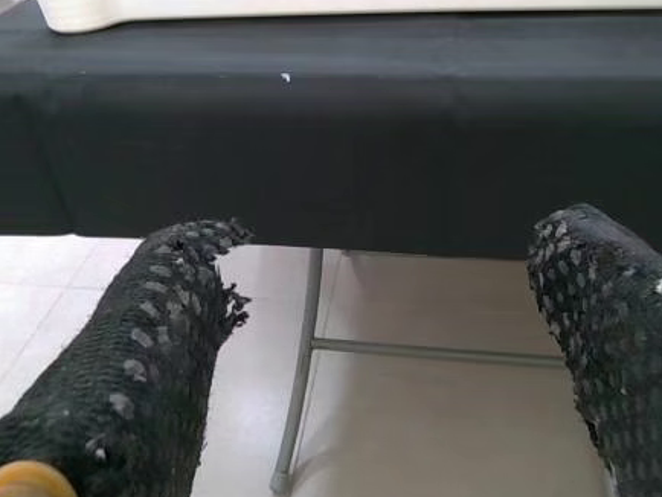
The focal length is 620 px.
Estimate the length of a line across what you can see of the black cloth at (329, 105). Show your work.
Actual span: about 13.2 cm
Edges: (328, 245), (331, 16)
Span in the image = sqrt((331 - 328)^2 + (245 - 16)^2) = 229 px
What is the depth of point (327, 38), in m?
0.34
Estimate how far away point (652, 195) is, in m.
0.30
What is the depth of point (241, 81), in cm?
31.7
